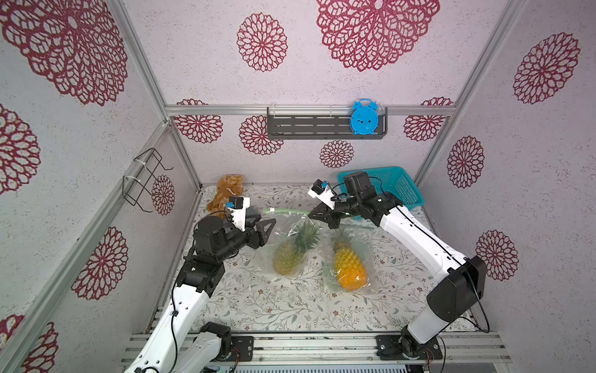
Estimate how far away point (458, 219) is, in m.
0.97
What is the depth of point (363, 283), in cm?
80.5
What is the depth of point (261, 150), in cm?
112.6
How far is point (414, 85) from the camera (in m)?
0.89
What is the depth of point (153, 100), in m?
0.89
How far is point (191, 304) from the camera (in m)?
0.47
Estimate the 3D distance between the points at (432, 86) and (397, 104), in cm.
13.3
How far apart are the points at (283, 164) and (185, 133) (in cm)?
46.8
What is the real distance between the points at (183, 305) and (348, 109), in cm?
89.3
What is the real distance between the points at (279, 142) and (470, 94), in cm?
78.4
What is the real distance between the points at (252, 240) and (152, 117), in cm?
68.6
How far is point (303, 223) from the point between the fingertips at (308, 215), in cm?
3.1
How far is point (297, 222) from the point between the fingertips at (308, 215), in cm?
4.5
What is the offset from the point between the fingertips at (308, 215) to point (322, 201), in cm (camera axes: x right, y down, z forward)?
3.5, -4.5, -8.8
